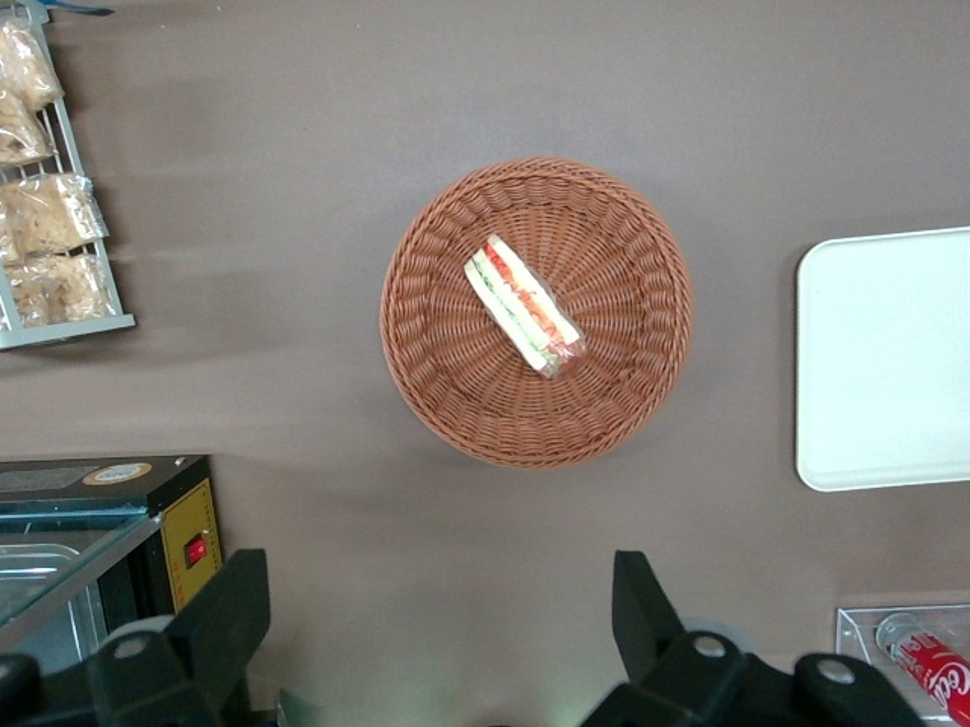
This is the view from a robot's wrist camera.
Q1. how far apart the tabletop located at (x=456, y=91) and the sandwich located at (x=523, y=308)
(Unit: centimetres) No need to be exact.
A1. Straight line: 23 centimetres.

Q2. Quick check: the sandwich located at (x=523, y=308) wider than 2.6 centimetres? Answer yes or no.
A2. yes

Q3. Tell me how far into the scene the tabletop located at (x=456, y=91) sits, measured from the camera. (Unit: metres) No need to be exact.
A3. 0.57 metres.

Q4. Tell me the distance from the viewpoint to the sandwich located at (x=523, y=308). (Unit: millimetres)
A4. 510 millimetres or so.

